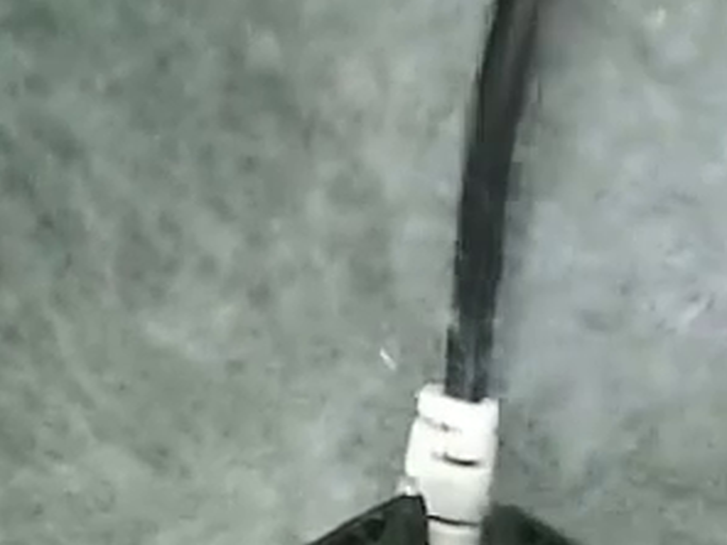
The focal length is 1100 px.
Query: Report the depth value at the grey carpet at (8, 141). In millimetres, please. No need to be exact. Number only.
Result: 123
Query: please estimate depth for the white plug at (455, 438)
In millimetres, please. No need to be exact. Number only.
Result: 123
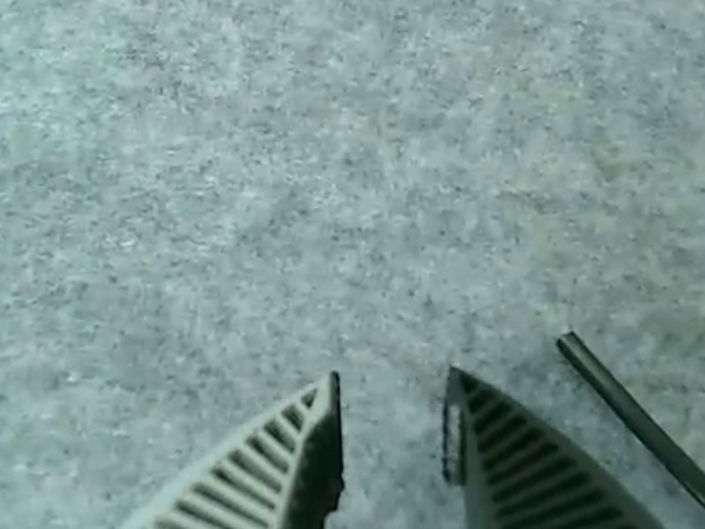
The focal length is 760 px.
Query: Report the depth value at pixel (232, 484). In millimetres, please. No need to be exact. Number only.
Result: 98
Query: please estimate depth for pixel (168, 147)
In millimetres, please. No need to be exact. Number only.
Result: 197
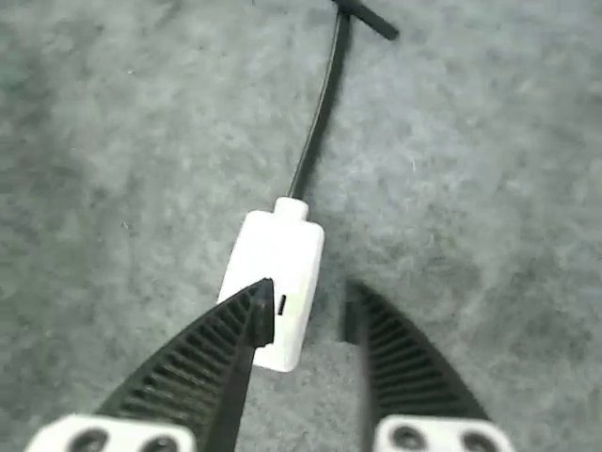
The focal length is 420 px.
Query: Report the depth value at pixel (157, 212). In millimetres, please. No need to be exact. Number only.
Result: 163
Query: please estimate depth for pixel (72, 137)
In millimetres, please. No need to be exact. Number only.
Result: 165
